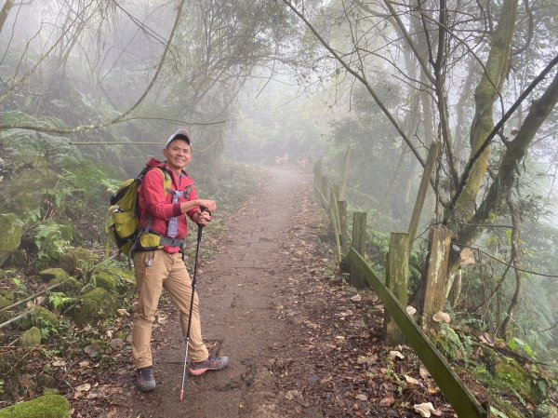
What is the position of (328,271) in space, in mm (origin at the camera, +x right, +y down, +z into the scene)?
(947, 1186, 7051)

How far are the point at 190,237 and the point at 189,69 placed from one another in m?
7.32

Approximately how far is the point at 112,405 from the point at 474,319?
469 cm

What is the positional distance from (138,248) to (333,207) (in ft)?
21.1

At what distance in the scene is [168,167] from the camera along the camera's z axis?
357cm

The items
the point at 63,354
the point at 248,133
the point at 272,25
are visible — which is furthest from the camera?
the point at 248,133

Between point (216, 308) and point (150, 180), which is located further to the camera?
point (216, 308)

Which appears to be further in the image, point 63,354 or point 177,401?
point 63,354

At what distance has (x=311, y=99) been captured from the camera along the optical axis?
112 feet

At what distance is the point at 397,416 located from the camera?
311 centimetres

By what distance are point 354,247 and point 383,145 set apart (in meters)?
14.0

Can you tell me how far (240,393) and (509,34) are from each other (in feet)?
22.0

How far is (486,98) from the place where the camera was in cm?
612

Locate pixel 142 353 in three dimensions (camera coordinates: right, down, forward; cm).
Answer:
(-133, 141, 362)

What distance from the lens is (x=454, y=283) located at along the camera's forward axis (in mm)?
6180

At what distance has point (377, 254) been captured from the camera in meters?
8.84

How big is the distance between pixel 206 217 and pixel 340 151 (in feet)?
64.5

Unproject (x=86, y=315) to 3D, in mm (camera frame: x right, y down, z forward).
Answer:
(-2555, 1411, 4930)

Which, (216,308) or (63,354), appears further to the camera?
(216,308)

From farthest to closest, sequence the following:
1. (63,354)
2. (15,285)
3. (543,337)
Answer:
(543,337)
(15,285)
(63,354)

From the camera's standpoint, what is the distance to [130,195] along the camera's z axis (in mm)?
3471

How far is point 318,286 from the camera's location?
255 inches

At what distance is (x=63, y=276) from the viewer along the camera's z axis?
18.0 feet
